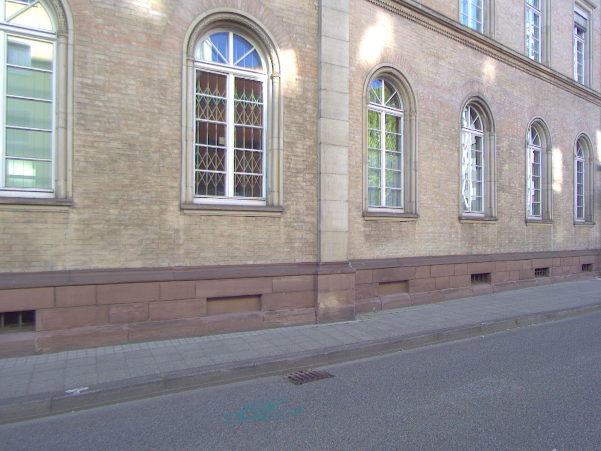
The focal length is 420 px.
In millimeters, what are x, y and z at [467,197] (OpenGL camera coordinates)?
(4104, 660, -10144)

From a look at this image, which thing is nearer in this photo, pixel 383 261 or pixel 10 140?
pixel 10 140

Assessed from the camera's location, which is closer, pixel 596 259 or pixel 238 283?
pixel 238 283

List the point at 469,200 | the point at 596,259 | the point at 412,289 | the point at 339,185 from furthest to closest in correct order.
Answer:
the point at 596,259
the point at 469,200
the point at 412,289
the point at 339,185

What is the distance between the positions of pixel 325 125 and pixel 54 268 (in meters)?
4.35

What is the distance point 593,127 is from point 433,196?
9.12 meters

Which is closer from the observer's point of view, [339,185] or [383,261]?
[339,185]

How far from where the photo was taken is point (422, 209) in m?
8.85

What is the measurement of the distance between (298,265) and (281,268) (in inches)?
13.8

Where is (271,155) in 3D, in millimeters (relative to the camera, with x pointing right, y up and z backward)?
(-451, 1062, -6673)

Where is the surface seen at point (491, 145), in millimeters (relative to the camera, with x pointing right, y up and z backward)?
(4806, 1925, -10350)

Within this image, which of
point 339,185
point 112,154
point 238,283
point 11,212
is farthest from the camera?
point 339,185

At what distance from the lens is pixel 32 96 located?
5.92 m

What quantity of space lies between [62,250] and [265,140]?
316cm

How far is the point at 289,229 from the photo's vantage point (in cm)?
678

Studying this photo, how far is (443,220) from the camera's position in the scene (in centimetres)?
923

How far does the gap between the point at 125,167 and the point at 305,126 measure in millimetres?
2794

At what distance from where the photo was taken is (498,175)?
10.5 m

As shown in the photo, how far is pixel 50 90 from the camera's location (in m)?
5.52

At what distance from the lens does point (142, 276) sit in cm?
576

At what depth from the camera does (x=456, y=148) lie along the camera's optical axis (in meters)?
9.44

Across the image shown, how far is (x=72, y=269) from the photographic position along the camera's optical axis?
5484 mm

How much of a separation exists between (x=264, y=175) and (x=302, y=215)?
86cm
